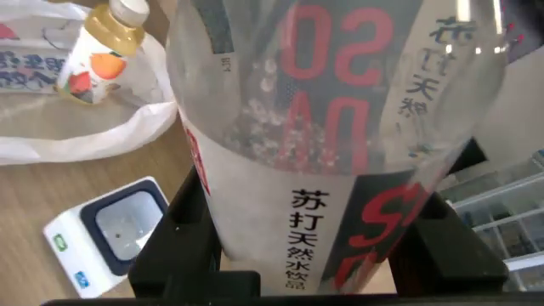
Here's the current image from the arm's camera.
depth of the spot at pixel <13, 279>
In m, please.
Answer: Around 0.272 m.
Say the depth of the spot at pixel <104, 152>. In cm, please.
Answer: Somewhere near 32.8 cm.
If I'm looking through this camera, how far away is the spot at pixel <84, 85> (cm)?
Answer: Around 37.0 cm.
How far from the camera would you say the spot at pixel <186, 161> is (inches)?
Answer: 19.7 in from the camera.
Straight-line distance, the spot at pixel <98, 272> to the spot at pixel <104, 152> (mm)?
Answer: Around 134 mm.
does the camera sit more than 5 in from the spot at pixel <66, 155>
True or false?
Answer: true
